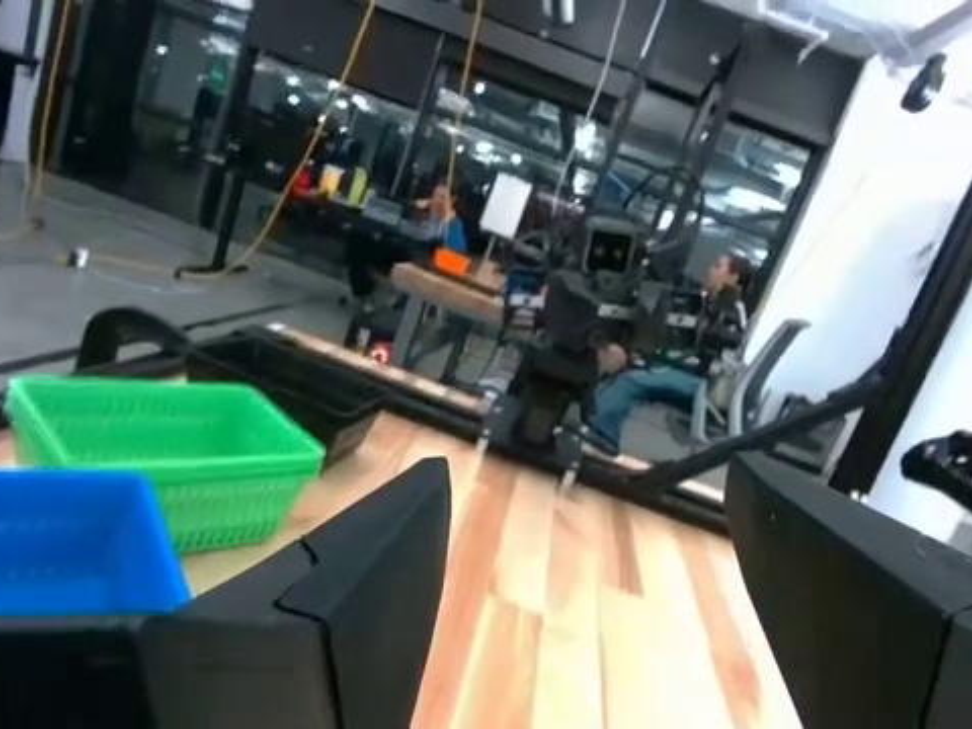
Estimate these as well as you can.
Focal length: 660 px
1. The gripper needs to line up with the blue basket near [1, 543]; what side-to-side move does that take?
A) left 10in B) right 10in
A
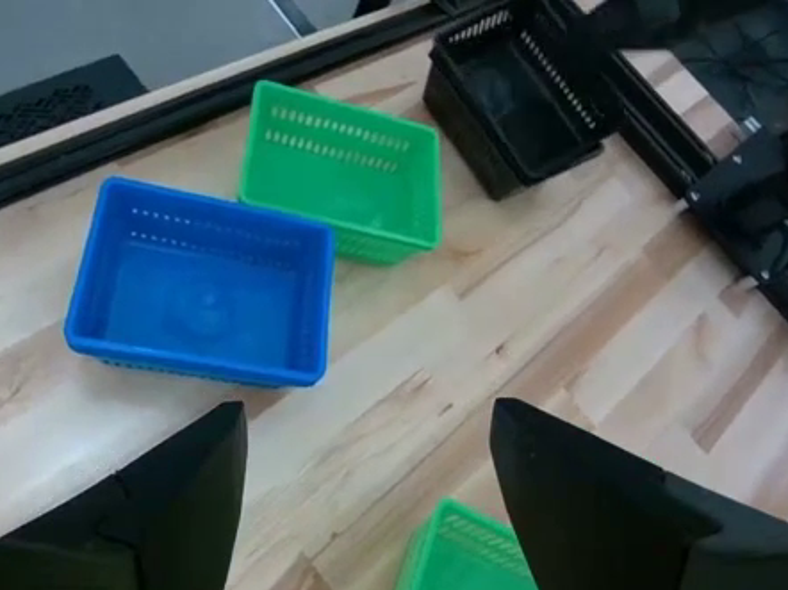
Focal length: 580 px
2. The gripper needs to line up with the blue basket near [200, 293]; what side-to-side move does that take?
A) right 4in B) left 4in
B
